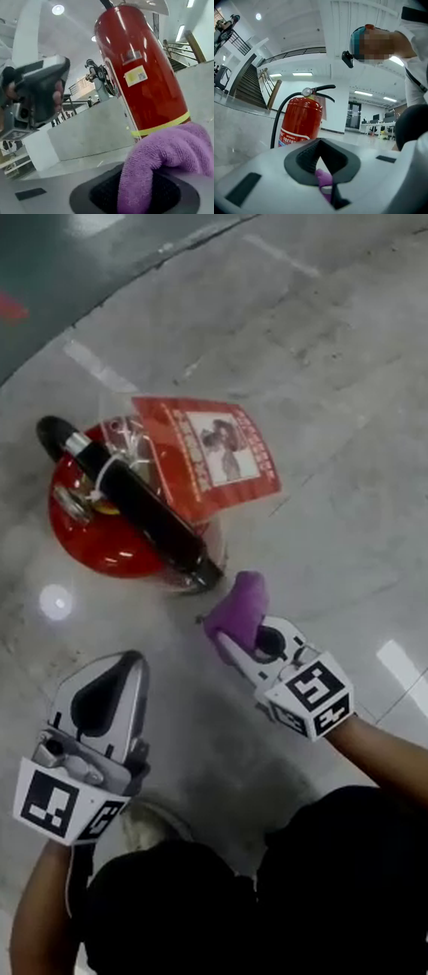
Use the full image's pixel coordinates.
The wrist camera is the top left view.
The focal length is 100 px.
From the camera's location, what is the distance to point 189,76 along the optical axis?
0.343 metres

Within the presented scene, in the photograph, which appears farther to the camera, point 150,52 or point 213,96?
point 213,96

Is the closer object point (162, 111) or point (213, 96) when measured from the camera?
point (162, 111)

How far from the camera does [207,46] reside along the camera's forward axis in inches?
79.14

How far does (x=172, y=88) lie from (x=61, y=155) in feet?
3.105

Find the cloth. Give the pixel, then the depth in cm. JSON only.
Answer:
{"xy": [170, 154], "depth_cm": 6.1}

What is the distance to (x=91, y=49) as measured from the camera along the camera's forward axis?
749.4 centimetres

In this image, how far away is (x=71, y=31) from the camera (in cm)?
556.9

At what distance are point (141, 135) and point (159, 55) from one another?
0.142m

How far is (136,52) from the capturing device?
14.1 cm

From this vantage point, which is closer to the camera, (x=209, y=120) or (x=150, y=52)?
(x=150, y=52)

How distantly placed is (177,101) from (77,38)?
7985mm

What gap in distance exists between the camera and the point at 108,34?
162mm

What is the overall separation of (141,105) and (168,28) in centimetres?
460.7

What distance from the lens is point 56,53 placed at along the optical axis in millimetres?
6791

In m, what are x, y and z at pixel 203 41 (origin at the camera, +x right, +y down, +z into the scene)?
(3.232, -2.558, 2.100)

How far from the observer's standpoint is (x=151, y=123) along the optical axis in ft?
0.466

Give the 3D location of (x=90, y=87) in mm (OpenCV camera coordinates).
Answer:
(-1281, -1450, 7710)
